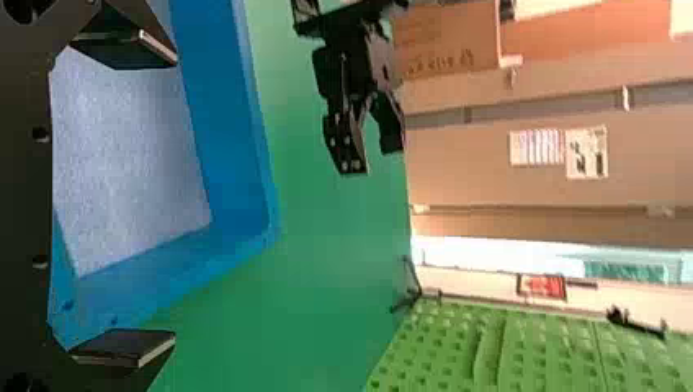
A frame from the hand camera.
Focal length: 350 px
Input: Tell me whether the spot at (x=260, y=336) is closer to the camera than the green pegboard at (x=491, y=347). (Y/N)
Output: Y
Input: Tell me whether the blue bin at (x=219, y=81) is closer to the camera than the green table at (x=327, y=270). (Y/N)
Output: Y
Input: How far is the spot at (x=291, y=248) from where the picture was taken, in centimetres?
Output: about 61.4 centimetres
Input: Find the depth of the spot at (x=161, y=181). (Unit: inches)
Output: about 15.4 inches
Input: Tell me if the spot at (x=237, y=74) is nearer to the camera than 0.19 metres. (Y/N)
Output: N
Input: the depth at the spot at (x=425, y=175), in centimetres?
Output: about 254.9 centimetres
